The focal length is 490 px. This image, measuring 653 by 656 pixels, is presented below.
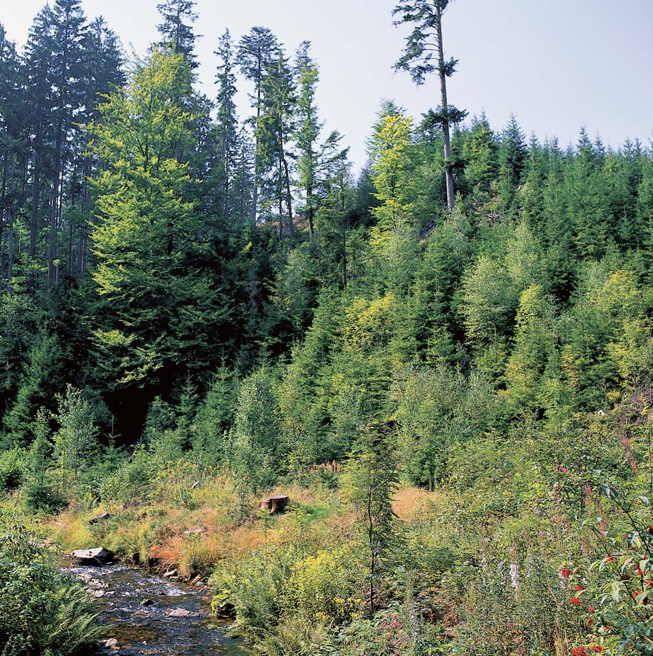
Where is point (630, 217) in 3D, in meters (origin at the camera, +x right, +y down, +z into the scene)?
(14.09, -5.13, 22.77)

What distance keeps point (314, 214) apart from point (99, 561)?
24.0 meters

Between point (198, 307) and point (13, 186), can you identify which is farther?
point (13, 186)

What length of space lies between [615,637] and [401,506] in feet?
27.8

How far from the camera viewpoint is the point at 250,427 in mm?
15500

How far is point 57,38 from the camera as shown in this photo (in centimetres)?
3372

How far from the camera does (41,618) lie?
6.84 metres

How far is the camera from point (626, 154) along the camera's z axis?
135 feet

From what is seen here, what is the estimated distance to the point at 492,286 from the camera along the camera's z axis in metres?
18.4

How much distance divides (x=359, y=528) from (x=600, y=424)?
303 inches

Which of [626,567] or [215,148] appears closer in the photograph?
[626,567]

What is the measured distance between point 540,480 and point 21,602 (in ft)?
24.5

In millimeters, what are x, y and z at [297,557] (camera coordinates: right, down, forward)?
(-512, 4094, 8758)

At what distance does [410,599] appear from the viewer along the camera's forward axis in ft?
19.0

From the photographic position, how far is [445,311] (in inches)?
792

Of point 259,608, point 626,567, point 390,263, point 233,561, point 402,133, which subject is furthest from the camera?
point 402,133

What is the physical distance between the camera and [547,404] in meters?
14.2

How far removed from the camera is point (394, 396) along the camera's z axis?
1691cm

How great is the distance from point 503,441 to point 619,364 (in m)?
4.97

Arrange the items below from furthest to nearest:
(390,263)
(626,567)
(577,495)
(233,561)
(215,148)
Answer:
(215,148)
(390,263)
(233,561)
(577,495)
(626,567)

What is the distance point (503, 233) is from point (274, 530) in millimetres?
17694

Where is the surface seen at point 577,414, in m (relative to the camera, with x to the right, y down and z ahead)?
(6.31, 2.18, 12.32)
